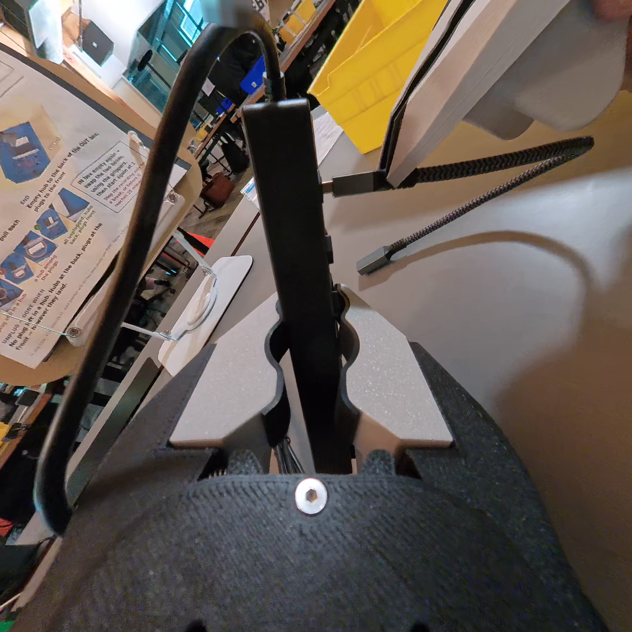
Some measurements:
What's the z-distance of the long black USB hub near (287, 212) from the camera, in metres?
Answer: 0.087 m
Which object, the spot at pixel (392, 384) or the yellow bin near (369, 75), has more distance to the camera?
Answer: The yellow bin near (369, 75)
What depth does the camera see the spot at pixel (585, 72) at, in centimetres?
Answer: 8.7 cm
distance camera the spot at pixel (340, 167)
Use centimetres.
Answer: 39.7 cm
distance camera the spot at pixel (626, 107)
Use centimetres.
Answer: 17.2 cm
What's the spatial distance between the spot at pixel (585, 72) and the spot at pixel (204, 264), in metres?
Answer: 0.476 m
